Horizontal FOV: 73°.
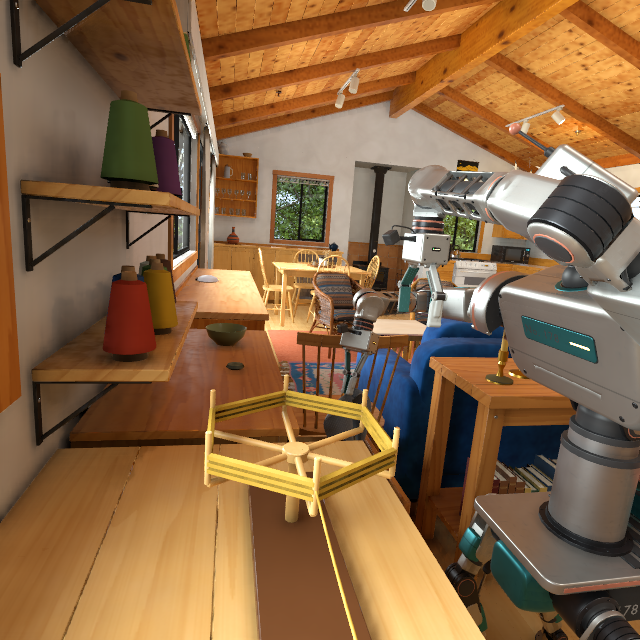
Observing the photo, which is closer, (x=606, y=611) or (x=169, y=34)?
(x=169, y=34)

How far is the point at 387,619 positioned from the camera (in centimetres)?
51.8

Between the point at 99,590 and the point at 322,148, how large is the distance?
7201mm

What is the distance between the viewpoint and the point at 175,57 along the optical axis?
0.88 m

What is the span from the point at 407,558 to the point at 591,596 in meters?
0.57

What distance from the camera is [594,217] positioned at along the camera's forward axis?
1.750ft

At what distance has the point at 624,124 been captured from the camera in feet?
17.75

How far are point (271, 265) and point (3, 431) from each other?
20.906ft

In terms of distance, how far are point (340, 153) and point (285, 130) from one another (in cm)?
95.0

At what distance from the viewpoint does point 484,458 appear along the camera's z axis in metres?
1.39

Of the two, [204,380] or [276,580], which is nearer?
[276,580]

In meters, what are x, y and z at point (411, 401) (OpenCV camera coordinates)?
(0.376, 0.335, 1.785)

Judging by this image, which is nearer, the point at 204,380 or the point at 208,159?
the point at 204,380

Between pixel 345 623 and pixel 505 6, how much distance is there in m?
5.22

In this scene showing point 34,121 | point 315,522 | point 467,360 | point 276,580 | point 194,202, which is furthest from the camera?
point 194,202

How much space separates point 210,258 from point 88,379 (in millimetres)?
5476

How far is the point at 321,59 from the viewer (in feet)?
14.95

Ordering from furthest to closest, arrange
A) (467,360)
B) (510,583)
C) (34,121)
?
(467,360) → (510,583) → (34,121)

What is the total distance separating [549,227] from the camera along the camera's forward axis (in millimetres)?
554

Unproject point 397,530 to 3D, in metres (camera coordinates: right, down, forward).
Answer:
(0.121, 0.328, 0.677)

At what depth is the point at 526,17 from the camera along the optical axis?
3819mm

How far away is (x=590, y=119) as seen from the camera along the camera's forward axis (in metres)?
5.44

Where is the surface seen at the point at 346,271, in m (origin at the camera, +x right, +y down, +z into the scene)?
(0.335, -0.613, 5.497)
